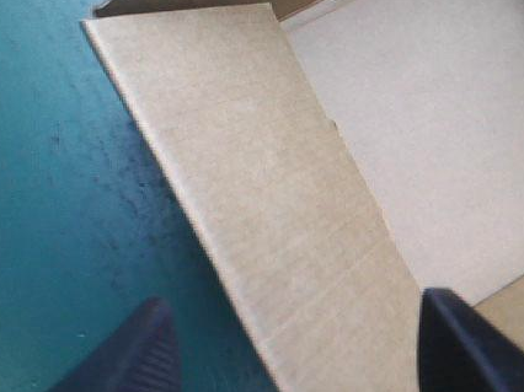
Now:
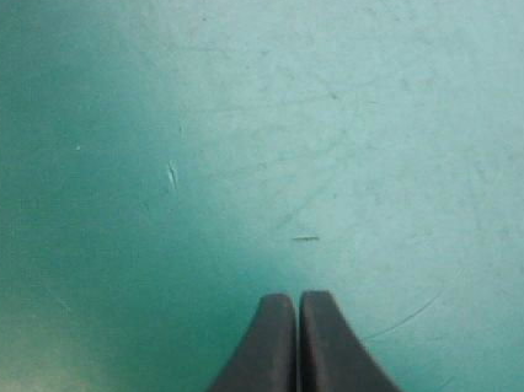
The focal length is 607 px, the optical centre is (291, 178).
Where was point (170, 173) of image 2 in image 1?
out of view
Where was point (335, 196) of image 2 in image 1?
out of view
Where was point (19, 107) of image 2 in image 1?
out of view
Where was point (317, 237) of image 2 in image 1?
out of view
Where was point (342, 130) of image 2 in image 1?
out of view
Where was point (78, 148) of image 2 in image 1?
out of view
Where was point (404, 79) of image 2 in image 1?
out of view
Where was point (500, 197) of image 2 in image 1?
out of view
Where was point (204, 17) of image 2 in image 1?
out of view
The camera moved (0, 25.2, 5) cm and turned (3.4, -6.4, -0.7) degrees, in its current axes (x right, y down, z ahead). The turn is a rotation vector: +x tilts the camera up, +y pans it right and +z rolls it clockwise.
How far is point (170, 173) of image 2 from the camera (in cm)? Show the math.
Same point in image 1: out of view, so can't triangulate
Depth by eye ≈ 20.8 cm
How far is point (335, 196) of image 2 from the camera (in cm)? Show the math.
Same point in image 1: out of view, so can't triangulate
Depth by eye ≈ 20.9 cm
